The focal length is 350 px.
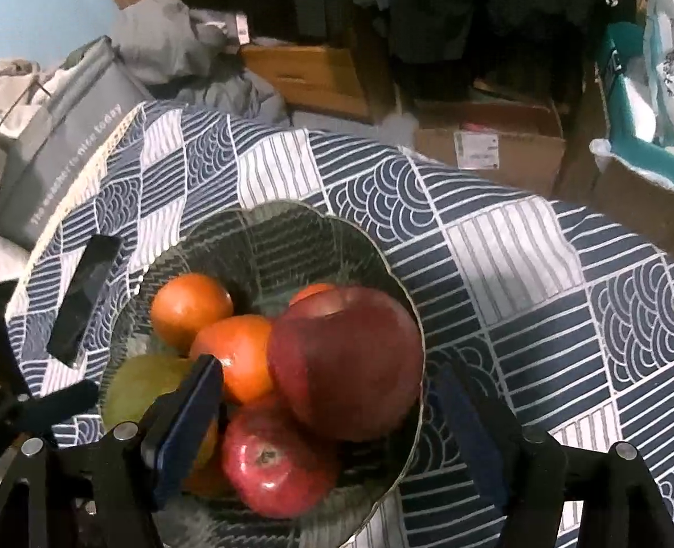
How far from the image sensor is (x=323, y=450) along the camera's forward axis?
6.26 inches

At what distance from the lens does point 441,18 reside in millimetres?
325

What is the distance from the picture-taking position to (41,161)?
1.172 feet

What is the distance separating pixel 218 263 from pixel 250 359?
0.116 m

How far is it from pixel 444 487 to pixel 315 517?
0.270ft

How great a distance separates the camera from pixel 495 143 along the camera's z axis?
0.505 m

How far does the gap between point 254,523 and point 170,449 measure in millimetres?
175

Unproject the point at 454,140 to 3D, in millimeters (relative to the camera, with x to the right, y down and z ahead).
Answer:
(196, -219, 529)

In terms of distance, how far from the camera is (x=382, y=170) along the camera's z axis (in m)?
0.255

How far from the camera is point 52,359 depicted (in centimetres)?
29.9

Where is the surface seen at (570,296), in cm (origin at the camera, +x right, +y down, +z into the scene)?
(14.0, 1.4, 17.8)

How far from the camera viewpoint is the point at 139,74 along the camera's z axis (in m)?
0.560

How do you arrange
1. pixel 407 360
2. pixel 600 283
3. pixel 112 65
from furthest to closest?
pixel 112 65
pixel 600 283
pixel 407 360

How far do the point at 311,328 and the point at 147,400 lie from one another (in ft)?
0.427

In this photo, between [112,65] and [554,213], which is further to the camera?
[112,65]

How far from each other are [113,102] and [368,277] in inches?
19.25

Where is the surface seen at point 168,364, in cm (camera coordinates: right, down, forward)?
(-11.5, 6.2, 21.6)

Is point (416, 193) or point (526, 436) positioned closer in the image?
point (526, 436)

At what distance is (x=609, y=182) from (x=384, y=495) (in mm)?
386

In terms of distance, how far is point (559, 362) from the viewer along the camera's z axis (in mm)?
168

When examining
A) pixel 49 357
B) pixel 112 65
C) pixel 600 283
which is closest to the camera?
pixel 600 283

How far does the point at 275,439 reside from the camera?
15.4 cm
